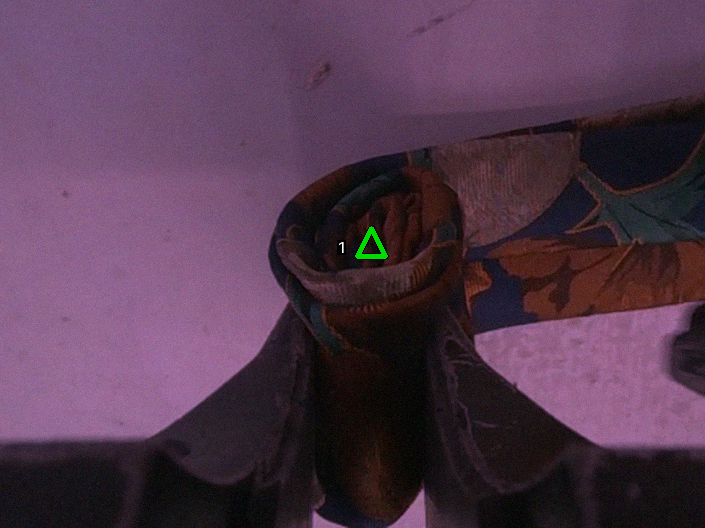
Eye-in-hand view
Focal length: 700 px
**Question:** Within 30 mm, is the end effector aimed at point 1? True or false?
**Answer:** True

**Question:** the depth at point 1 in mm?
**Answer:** 140

